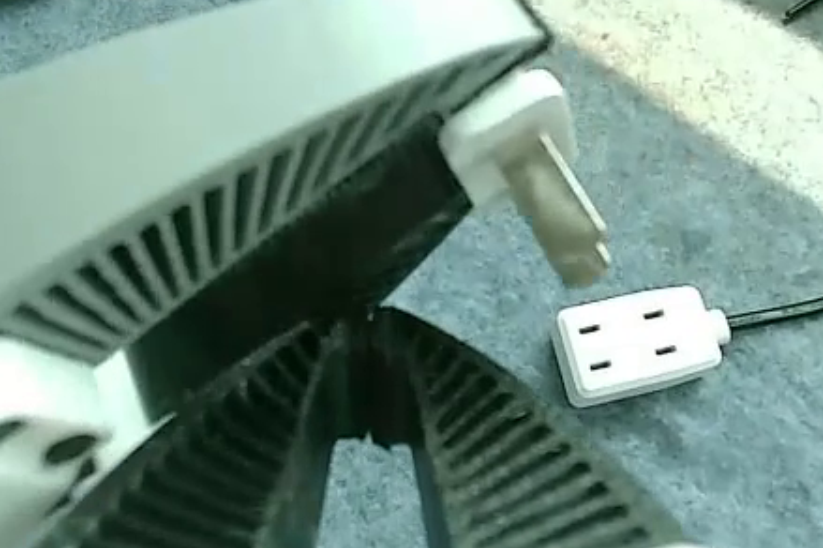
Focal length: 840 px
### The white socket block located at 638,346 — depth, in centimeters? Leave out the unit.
27.0

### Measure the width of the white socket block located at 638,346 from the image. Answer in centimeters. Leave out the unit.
3.1

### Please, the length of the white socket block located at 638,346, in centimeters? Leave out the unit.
5.9

